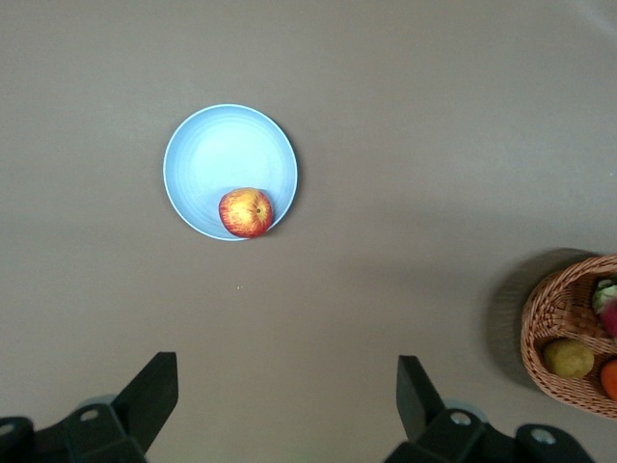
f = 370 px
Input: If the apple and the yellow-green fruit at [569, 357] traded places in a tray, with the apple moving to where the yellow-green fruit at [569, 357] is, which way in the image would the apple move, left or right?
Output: right
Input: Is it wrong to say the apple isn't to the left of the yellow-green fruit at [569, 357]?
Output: yes
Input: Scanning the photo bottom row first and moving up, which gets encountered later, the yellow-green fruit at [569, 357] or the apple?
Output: the apple
